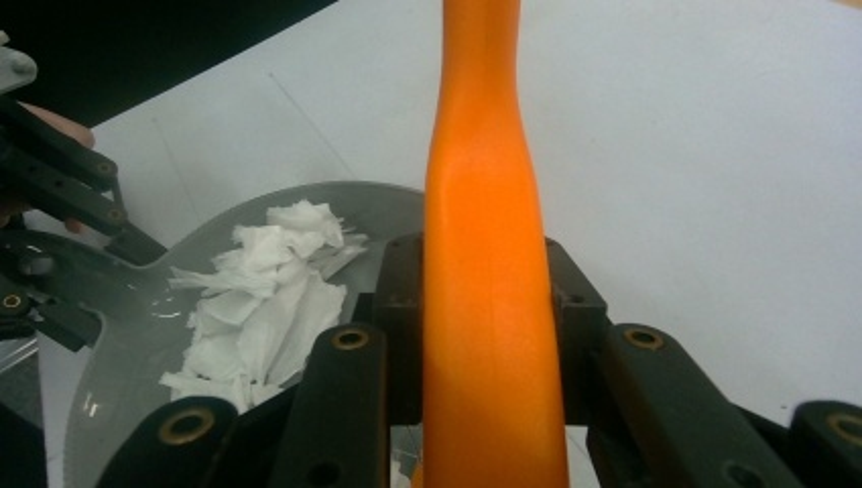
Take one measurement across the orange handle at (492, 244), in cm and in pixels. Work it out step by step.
Physical size ≈ 2.4 cm
Edge pixels: (423, 244), (545, 244)
Size in the image = 545 - 423 = 122 px
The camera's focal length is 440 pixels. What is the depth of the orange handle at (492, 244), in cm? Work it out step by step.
Depth = focal length * physical size / size in the image = 440 * 2.4 / 122 = 8.7 cm
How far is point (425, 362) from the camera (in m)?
0.076
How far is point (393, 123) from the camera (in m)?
0.285
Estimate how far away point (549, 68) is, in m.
0.286
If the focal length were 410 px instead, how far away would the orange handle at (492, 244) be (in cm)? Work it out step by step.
Depth = focal length * physical size / size in the image = 410 * 2.4 / 122 = 8.1 cm
